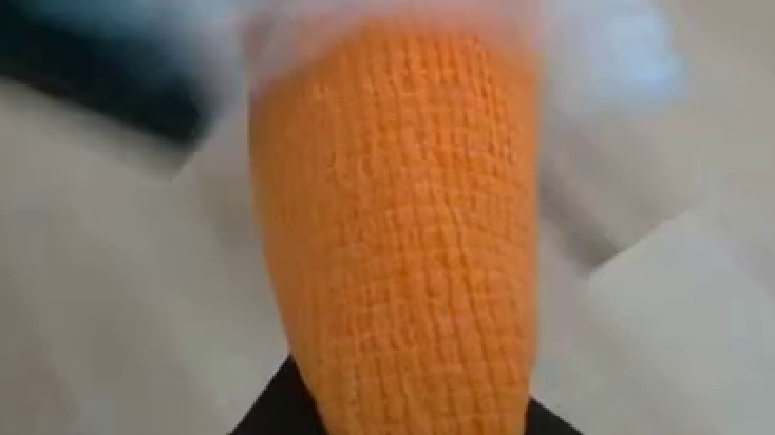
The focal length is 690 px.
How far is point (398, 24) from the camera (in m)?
0.086
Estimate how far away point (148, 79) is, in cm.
8.3
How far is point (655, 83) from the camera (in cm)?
16.7
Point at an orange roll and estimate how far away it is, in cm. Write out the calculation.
Pixel: (398, 123)
Edges: (284, 320), (535, 320)
Span in the image = 535 - 284 = 251 px
Real span: about 3.1 cm
Distance from the camera = focal length * real span / span in the image = 690 * 3.1 / 251 = 8.5 cm
